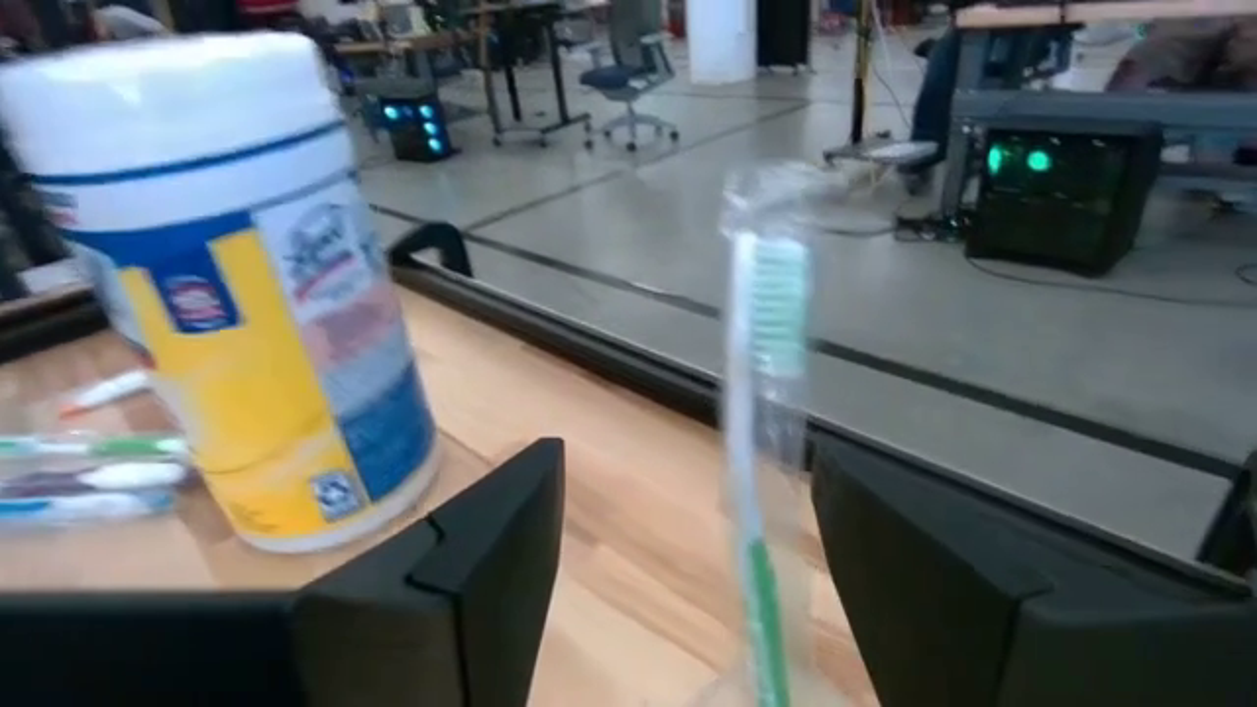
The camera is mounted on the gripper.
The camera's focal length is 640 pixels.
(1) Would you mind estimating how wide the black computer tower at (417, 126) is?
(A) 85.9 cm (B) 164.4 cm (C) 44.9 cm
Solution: (C)
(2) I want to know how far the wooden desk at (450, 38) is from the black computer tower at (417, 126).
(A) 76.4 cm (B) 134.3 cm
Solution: (A)
